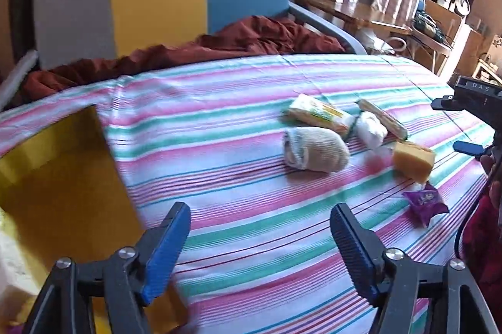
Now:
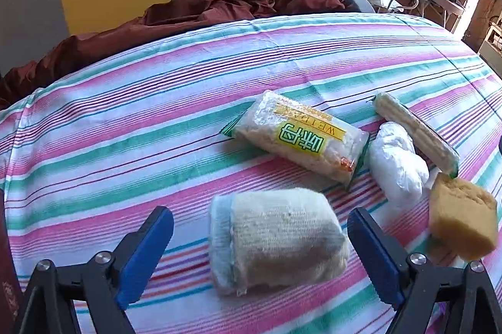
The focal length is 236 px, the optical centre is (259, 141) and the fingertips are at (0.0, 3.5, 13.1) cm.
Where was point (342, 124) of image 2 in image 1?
[341, 111]
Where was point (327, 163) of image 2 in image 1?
[334, 126]
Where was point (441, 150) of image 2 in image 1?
[397, 126]
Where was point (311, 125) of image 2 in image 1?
[326, 110]
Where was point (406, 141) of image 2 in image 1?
[375, 119]
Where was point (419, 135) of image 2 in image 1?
[383, 119]
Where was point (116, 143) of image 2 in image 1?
[215, 111]
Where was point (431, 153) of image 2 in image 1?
[390, 128]
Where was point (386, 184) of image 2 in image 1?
[364, 136]
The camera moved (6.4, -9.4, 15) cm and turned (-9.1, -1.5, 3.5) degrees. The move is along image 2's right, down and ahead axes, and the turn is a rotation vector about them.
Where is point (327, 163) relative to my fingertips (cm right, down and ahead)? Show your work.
Match in image 1: (334, 126)
Lens distortion: small
Corrected for the turn = (334, 126) rotated by (9.1, 1.5, -3.5) degrees = (341, 82)
Parallax in y = 82 - 163 = -81 px
Pixels from centre = 82 - 141 = -59 px
Depth = (focal length * move down - pixels from centre * move ahead) / parallax = (236 * (-9.4) - (-59) * 15) / (-81) = (-2218.4 - (-885)) / (-81) = -1333.4 / (-81) = 16.5 cm
Right of the camera: about 4.9 cm
Down from the camera: about 1.6 cm
Offset = (right, down, depth) - fingertips = (4.9, 1.6, 16.5) - (0.0, 3.5, 13.1) = (4.9, -1.9, 3.4) cm
Between the fingers? no
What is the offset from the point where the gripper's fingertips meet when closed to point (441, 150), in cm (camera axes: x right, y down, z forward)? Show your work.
Match in image 1: (397, 126)
Lens distortion: too large to triangulate
Depth by eye: about 15.4 cm
Right of the camera: about 15.2 cm
Down from the camera: about 0.7 cm
Offset = (right, down, depth) - fingertips = (15.2, 0.7, 15.4) - (0.0, 3.5, 13.1) = (15.2, -2.8, 2.3) cm
Between the fingers? no
